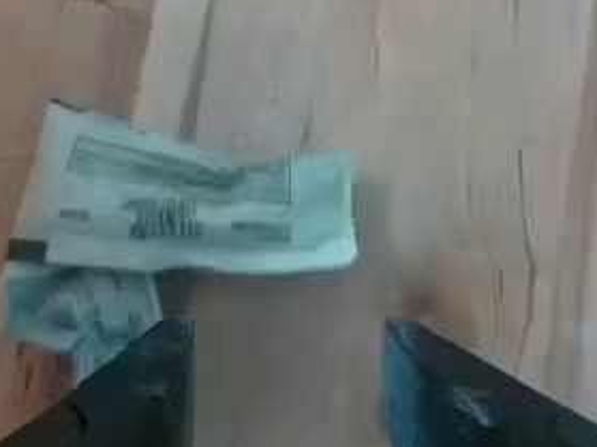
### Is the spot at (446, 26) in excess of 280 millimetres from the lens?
no

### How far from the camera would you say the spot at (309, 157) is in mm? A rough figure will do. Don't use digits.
one hundred thirty-one millimetres

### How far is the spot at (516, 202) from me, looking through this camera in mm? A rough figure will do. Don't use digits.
one hundred forty-one millimetres

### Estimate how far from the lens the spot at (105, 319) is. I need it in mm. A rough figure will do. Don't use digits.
one hundred twenty-two millimetres

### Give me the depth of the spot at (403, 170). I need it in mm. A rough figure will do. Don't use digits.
one hundred thirty-eight millimetres

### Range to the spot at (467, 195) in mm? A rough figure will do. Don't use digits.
one hundred forty millimetres

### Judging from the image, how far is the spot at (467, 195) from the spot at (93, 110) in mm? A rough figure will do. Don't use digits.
seventy-four millimetres

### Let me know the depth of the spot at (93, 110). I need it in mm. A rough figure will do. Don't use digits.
one hundred twenty-eight millimetres

